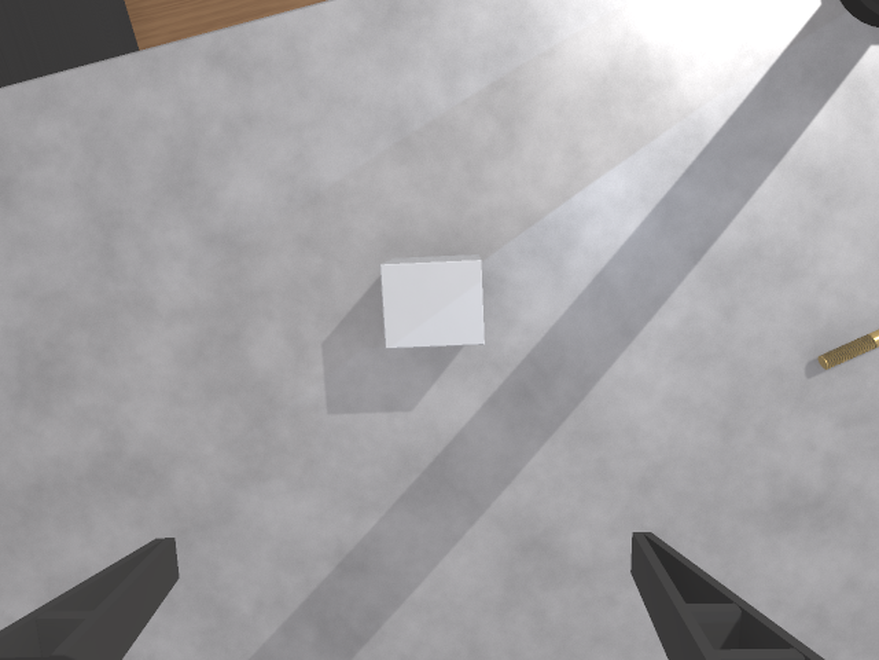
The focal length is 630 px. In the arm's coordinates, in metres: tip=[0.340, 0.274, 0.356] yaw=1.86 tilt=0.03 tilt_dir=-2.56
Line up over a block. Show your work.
Block: at (433, 301)
Where the gripper would land: (450, 312)
Error right in the picture ≈ -0.010 m
Error up in the picture ≈ 0.007 m
Picture right, in the arm's axes = (cos(yaw), sin(yaw)) = (cos(1.86), sin(1.86)) = (-0.285, 0.958)
Picture up, in the arm's axes = (-sin(yaw), cos(yaw)) = (-0.958, -0.285)
Move = error right × picture right + error up × picture up = -0.010 × (-0.285, 0.958) + 0.007 × (-0.958, -0.285) = (-0.004, -0.012) m
Goal = tip + move = (0.340, 0.274) + (-0.004, -0.012) = (0.336, 0.262) m
Length of the move = √((-0.004)² + (-0.012)²) = 0.013 m
Lined up already (within 0.02 m)? 0.013 < 0.02, so yes
